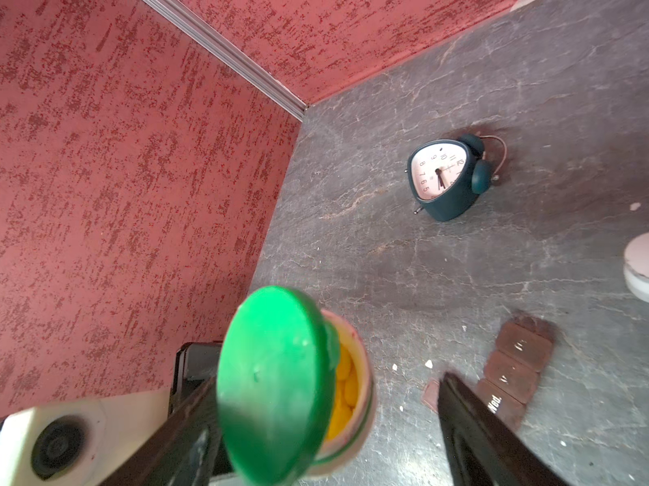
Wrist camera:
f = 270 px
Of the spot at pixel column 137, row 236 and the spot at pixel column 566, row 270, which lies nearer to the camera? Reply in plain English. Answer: The spot at pixel column 137, row 236 and the spot at pixel column 566, row 270 differ in depth, and the closer of them is the spot at pixel column 566, row 270.
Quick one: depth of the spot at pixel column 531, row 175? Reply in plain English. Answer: In camera coordinates, the spot at pixel column 531, row 175 has a depth of 30.3 cm.
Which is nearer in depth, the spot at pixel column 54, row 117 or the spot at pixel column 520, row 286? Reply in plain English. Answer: Looking at the spot at pixel column 54, row 117 and the spot at pixel column 520, row 286, the camera sits closer to the spot at pixel column 520, row 286.
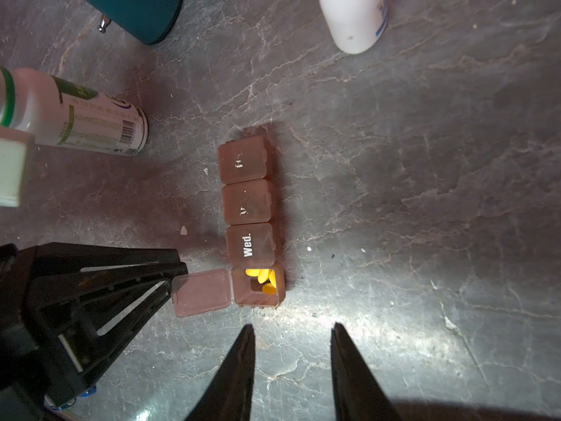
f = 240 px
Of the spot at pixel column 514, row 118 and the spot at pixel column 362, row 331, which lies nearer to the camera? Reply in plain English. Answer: The spot at pixel column 514, row 118 and the spot at pixel column 362, row 331 differ in depth, and the closer of them is the spot at pixel column 514, row 118.
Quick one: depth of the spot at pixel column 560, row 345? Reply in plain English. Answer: In camera coordinates, the spot at pixel column 560, row 345 has a depth of 11.8 cm.
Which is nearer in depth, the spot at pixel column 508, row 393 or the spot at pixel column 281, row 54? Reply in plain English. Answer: Looking at the spot at pixel column 508, row 393 and the spot at pixel column 281, row 54, the camera sits closer to the spot at pixel column 508, row 393.
